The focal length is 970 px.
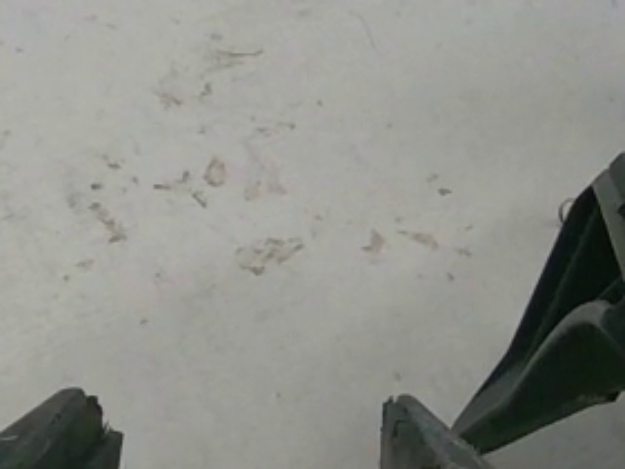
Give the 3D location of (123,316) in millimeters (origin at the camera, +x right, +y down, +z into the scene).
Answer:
(-56, 24, 280)

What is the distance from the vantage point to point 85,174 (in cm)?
30.0

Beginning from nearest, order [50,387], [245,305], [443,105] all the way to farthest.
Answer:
[50,387]
[245,305]
[443,105]

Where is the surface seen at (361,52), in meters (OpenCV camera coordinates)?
(0.017, -0.064, 0.346)

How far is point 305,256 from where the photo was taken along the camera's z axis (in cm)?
30.2

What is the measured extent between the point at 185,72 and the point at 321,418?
0.127 meters

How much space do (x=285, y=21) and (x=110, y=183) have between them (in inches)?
3.63

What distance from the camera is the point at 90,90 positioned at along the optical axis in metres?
0.315

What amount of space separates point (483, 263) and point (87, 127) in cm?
13.5

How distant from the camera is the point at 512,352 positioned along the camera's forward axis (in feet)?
0.832

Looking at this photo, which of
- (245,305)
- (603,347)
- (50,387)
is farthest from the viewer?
(245,305)

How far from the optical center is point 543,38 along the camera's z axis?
36.8 cm

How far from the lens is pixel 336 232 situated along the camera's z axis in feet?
1.014

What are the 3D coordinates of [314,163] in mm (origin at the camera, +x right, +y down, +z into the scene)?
(0, -23, 320)

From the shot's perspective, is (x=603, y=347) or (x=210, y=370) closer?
(x=603, y=347)

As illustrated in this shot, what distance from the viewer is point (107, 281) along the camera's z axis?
285 mm

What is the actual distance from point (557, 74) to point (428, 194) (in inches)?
3.06

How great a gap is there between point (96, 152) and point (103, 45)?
0.042 meters

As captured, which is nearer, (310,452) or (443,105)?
(310,452)

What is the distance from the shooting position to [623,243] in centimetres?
18.9

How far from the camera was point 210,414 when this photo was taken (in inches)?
10.69

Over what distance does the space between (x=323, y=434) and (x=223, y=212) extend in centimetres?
7.7

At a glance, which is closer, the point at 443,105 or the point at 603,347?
the point at 603,347
